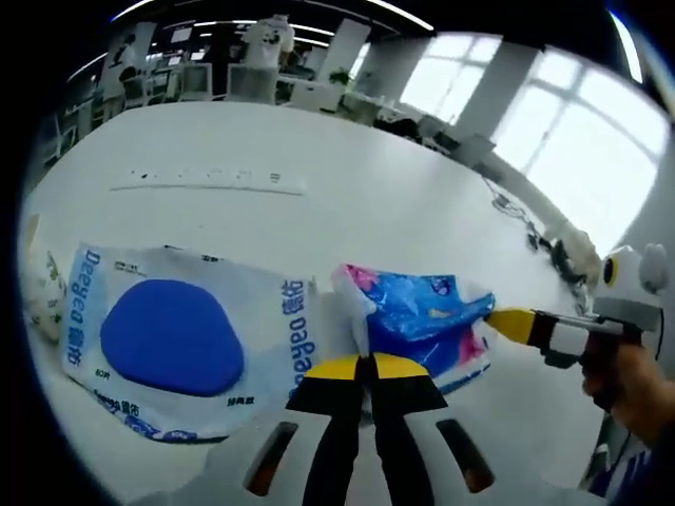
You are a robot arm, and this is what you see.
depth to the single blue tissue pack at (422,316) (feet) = 0.5
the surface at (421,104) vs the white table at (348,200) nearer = white table at (348,200)
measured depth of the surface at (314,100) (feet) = 7.3
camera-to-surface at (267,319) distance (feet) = 0.4
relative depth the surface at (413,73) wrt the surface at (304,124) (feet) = 8.0
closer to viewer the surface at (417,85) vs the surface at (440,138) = surface at (440,138)
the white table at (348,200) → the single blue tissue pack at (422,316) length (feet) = 0.7
